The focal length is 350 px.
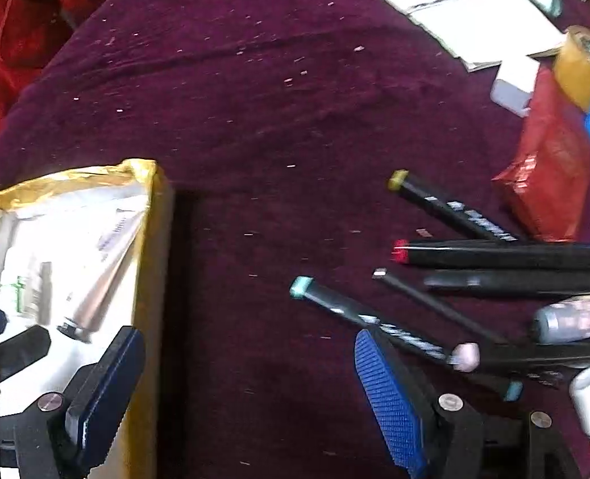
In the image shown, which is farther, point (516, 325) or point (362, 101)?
point (362, 101)

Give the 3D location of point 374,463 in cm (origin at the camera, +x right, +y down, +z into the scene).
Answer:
(4.7, 11.8, 15.4)

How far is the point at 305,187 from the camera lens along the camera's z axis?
0.754 feet

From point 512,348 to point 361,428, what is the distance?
89mm

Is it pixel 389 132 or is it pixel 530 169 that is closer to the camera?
pixel 530 169

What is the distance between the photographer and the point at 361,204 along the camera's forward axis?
22.0cm

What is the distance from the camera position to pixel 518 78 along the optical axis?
226 mm

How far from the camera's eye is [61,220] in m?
0.236

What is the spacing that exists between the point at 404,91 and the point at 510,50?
0.145 m

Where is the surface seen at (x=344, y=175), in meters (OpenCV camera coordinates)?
(0.034, -0.043, 0.231)

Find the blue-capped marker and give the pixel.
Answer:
[370, 317]

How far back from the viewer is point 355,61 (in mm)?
282

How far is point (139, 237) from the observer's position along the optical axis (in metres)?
0.180

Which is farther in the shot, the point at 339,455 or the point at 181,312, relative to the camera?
the point at 181,312

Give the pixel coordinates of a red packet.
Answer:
[546, 164]

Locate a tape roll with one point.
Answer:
(586, 62)

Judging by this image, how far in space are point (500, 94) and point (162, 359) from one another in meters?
0.326

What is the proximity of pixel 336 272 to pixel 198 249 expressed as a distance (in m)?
0.089

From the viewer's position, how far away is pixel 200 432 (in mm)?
169

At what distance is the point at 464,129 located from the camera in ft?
0.781
